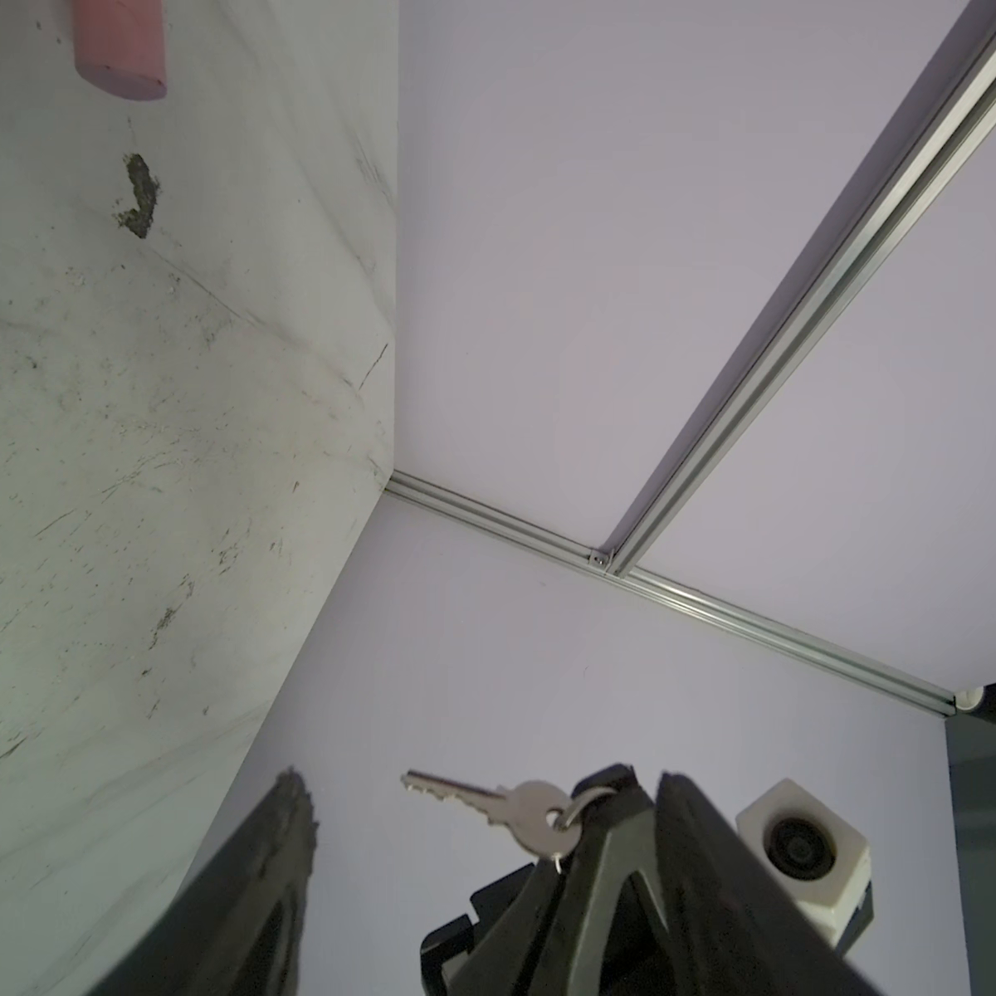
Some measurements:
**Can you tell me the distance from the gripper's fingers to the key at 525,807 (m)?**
0.040

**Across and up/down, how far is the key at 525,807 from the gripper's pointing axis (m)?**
0.009 right, 0.031 down

